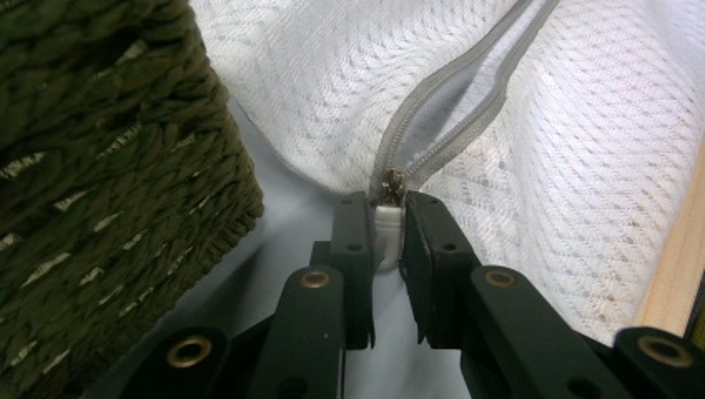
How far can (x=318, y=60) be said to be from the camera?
0.123 m

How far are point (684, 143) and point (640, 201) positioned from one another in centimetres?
3.4

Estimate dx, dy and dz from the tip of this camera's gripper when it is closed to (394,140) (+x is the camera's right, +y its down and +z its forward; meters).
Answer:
(0.004, -0.027, 0.004)

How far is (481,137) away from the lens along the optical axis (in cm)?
13.4

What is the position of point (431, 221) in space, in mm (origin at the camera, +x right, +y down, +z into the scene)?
(19, 5, 86)

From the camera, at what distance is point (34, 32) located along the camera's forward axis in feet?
0.118

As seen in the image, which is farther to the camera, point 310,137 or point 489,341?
point 310,137

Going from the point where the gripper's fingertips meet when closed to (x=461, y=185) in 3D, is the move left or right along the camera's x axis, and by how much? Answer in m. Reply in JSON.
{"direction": "right", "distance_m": 0.027}

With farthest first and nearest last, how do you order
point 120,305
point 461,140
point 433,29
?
point 433,29 > point 461,140 > point 120,305

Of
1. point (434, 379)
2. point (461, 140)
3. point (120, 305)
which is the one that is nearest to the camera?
point (120, 305)

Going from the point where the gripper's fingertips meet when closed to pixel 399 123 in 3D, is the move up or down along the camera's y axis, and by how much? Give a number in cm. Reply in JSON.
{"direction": "up", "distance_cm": 3.3}

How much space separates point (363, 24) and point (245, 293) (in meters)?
0.105

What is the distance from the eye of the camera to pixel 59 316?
6.6cm

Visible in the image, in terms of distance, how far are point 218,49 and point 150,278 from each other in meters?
0.066

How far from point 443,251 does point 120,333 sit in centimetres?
7.9

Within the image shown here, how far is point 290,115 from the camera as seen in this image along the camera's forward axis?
115mm

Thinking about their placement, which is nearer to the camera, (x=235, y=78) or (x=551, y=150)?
(x=235, y=78)

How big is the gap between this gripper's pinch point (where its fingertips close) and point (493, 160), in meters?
0.049

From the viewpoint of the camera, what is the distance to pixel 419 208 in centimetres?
9.2

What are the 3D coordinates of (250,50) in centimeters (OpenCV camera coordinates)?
(-3.1, -4.5, 10.8)

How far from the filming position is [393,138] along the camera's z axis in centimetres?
11.8

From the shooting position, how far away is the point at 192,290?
10.5 cm

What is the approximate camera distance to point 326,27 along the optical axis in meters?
0.124

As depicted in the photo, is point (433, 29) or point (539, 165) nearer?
point (539, 165)

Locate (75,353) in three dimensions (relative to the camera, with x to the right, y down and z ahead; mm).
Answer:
(-59, 33, 76)

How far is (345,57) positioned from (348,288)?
0.296 feet

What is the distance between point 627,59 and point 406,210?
0.140 m
